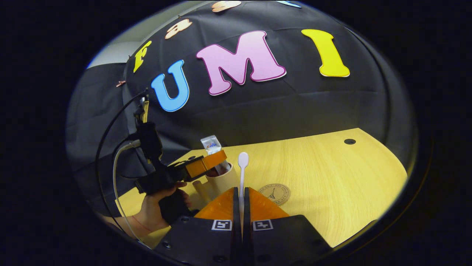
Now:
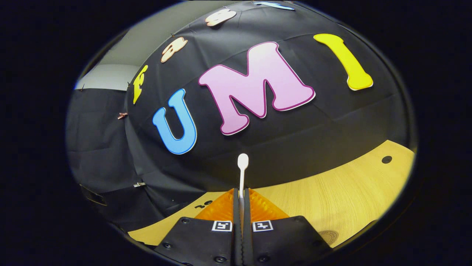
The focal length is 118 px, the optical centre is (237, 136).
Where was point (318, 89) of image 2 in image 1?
[290, 70]
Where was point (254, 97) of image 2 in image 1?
[238, 69]
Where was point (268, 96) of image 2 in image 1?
[248, 69]
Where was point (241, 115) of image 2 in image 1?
[225, 81]
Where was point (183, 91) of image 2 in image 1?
[182, 61]
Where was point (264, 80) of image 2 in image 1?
[247, 58]
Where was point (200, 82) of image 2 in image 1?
[197, 55]
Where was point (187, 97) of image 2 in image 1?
[184, 66]
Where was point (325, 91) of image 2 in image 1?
[295, 72]
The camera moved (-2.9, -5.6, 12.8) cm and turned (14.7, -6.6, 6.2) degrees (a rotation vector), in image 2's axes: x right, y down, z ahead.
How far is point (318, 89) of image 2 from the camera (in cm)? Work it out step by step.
In image 1: (290, 70)
Lens distortion: too large to triangulate
Depth ≈ 27.7 cm
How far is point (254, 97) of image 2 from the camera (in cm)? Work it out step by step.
In image 1: (238, 69)
Lens distortion: too large to triangulate
Depth ≈ 35.9 cm
